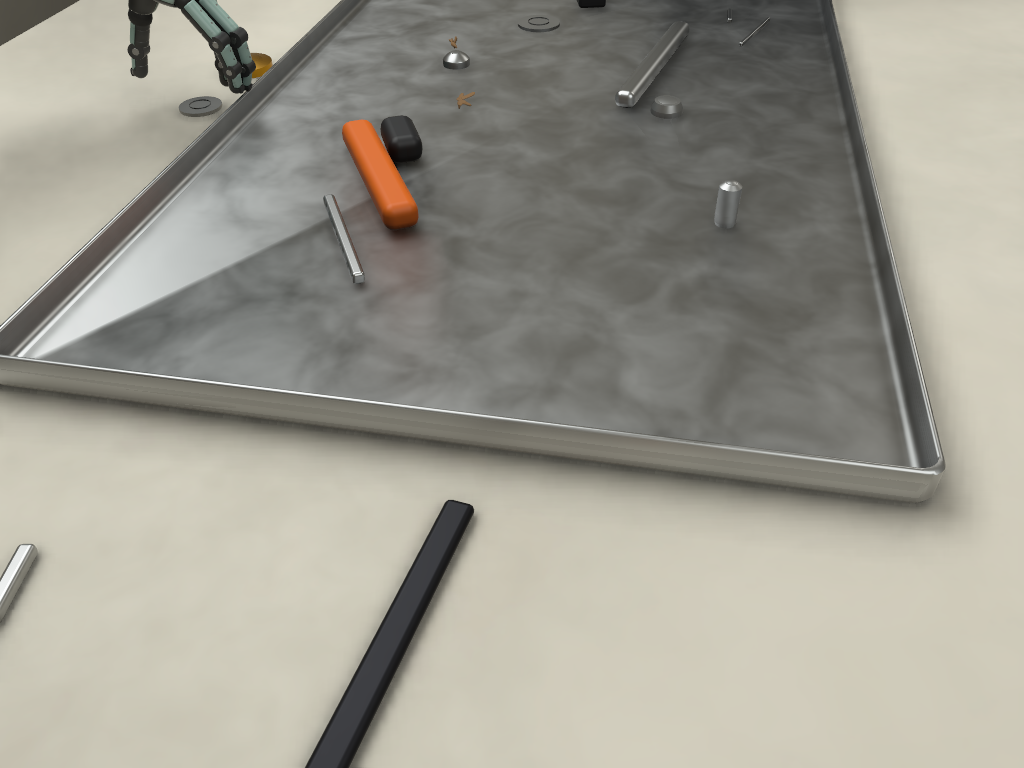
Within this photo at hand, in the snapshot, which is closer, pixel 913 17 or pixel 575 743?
pixel 575 743

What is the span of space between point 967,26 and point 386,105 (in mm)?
723

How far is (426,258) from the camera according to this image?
2.235 ft

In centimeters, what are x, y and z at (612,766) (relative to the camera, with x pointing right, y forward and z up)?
(4.4, 38.2, -16.8)

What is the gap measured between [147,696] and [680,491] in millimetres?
297

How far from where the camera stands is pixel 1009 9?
1111mm

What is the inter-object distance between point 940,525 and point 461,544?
26.4cm

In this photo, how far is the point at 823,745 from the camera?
1.273 ft

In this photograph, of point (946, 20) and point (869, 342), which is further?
point (946, 20)

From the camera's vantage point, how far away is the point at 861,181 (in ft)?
2.474

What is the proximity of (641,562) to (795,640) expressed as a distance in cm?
8.5

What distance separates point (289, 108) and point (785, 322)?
1.849 ft

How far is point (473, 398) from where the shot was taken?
557mm

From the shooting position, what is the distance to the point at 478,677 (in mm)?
416

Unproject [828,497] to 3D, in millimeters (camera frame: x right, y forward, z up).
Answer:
(181, 498, -65)

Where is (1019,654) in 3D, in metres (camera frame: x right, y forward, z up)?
(0.245, 0.421, -0.131)

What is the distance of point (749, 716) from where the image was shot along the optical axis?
399mm

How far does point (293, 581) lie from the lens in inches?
18.08

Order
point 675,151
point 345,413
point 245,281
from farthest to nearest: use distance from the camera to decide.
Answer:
point 675,151 > point 245,281 > point 345,413

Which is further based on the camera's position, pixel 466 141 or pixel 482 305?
pixel 466 141

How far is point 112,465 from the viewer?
52.5 cm

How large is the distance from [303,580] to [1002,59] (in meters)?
0.970

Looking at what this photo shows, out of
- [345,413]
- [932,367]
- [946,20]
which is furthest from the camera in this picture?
[946,20]
